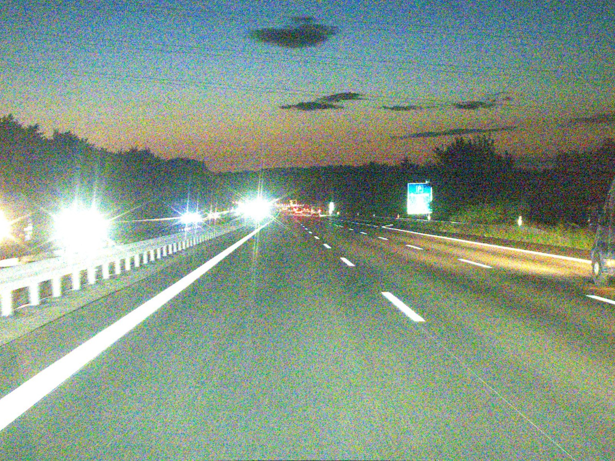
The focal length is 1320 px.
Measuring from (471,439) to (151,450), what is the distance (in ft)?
6.99

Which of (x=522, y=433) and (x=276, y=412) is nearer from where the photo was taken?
(x=522, y=433)

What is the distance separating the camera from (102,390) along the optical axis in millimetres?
11038

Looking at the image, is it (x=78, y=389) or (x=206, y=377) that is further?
(x=206, y=377)

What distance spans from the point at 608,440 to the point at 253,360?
5014mm

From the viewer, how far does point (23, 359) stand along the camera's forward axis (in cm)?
1318

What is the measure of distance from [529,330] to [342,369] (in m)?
5.21

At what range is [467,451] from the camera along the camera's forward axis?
8.36 meters

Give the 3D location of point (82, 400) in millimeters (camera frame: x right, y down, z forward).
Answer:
(-1773, 1334, 10382)

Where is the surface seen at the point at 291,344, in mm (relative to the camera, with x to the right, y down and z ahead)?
(-186, 1279, 14872)

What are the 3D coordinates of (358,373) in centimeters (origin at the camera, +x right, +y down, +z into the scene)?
(47, 133, 1228)

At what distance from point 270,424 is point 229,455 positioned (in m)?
1.20

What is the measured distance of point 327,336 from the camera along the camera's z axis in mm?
15830

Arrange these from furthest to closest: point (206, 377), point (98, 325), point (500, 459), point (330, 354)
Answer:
point (98, 325), point (330, 354), point (206, 377), point (500, 459)

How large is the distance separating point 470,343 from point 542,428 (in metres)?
5.81

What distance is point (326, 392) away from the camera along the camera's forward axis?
11.0m

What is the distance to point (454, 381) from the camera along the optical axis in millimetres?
11842

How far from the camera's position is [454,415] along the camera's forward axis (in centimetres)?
978

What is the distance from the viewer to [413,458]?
8141 millimetres

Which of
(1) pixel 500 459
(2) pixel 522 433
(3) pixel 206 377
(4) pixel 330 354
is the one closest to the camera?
(1) pixel 500 459

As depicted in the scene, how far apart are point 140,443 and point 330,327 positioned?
8541 mm

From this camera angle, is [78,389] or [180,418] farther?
[78,389]

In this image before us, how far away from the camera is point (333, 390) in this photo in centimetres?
1110
